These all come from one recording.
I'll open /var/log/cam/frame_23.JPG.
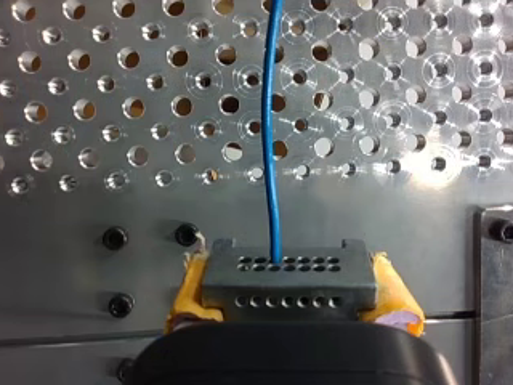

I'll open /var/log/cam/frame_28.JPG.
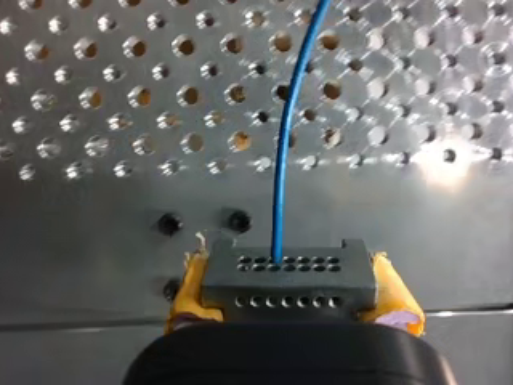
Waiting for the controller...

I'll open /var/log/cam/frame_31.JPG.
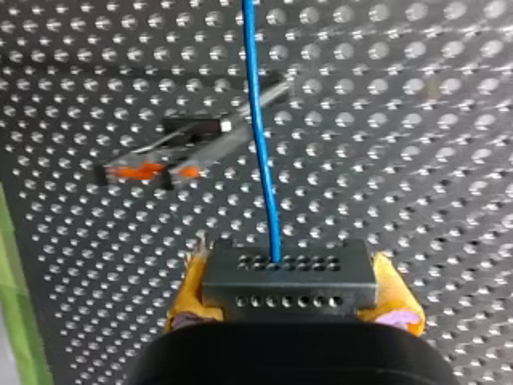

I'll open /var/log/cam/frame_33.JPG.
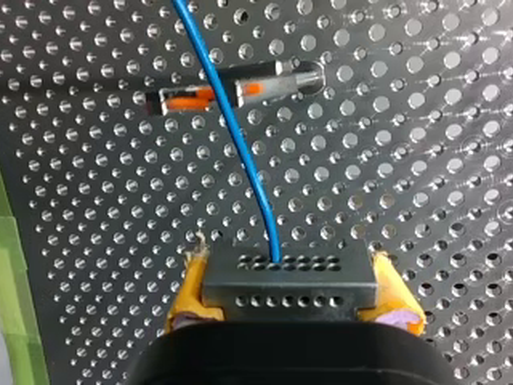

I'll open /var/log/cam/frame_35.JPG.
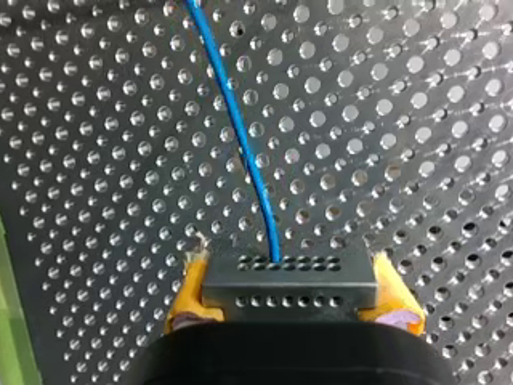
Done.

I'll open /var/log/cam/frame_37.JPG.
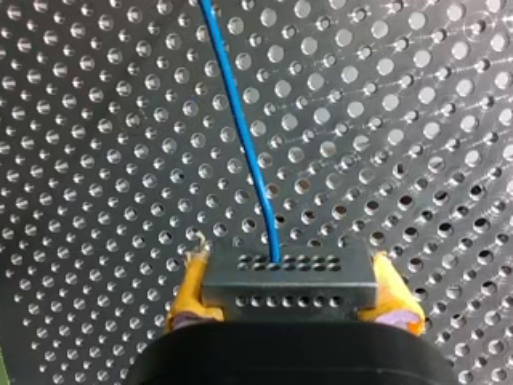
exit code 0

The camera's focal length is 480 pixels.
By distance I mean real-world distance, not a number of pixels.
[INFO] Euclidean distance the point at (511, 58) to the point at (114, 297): 29.7 cm
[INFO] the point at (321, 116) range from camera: 28.6 cm
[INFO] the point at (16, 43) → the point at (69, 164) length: 8.2 cm
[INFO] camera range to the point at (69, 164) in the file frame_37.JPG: 33.4 cm
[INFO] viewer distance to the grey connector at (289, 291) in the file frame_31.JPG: 11.0 cm
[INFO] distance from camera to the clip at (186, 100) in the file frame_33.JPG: 14.9 cm
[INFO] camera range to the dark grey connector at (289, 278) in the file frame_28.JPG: 11.3 cm
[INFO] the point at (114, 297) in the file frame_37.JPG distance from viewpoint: 35.2 cm
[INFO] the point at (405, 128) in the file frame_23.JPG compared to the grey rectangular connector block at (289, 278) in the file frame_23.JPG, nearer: the grey rectangular connector block at (289, 278) in the file frame_23.JPG
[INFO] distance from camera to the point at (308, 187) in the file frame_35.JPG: 30.7 cm
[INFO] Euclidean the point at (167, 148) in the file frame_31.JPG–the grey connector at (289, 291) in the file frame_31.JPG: 9.3 cm
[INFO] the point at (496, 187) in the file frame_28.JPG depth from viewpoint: 20.8 cm
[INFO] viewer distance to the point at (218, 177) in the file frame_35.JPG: 32.2 cm
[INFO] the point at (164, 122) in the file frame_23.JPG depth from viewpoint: 20.8 cm
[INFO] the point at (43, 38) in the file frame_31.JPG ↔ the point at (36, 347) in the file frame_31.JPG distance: 30.3 cm
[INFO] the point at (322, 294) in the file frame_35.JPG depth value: 10.9 cm
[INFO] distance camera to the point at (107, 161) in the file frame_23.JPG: 21.0 cm
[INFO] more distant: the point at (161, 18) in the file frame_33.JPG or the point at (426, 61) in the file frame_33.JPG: the point at (161, 18) in the file frame_33.JPG
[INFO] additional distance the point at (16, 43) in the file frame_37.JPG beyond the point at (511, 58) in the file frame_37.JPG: 6.7 cm
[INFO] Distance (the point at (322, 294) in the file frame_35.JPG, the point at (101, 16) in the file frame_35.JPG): 27.4 cm
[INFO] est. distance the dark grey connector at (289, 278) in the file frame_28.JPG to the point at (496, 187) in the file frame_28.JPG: 13.8 cm
